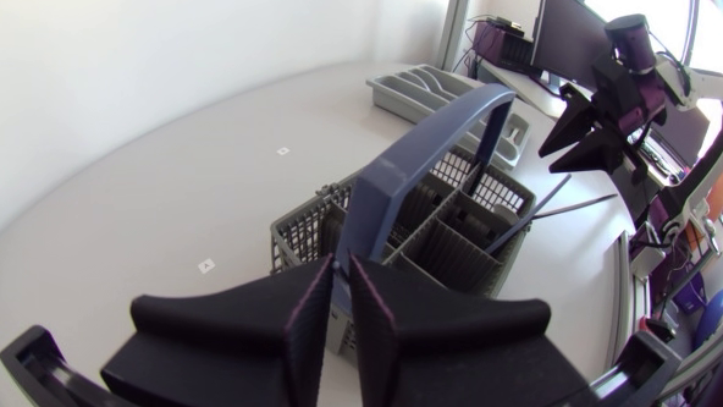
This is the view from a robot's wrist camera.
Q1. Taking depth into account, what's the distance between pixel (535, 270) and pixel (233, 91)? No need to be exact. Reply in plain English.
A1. The actual distance between pixel (535, 270) and pixel (233, 91) is close to 0.71 m.

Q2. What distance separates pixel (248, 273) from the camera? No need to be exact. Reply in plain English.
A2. The photo places pixel (248, 273) at a depth of 0.28 m.

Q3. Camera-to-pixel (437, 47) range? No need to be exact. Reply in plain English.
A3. The range from the camera to pixel (437, 47) is 1.28 m.

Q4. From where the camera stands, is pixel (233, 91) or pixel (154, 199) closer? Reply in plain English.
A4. Comparing pixel (233, 91) and pixel (154, 199), the smaller distance from the camera belongs to pixel (154, 199).

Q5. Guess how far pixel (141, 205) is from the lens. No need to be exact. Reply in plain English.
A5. Relative to the camera, pixel (141, 205) sits at a depth of 0.31 m.

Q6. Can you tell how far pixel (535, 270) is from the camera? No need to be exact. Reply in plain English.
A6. In this image, the depth of pixel (535, 270) is roughly 0.33 m.

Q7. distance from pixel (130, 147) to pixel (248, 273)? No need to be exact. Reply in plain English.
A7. The actual distance between pixel (130, 147) and pixel (248, 273) is close to 0.40 m.

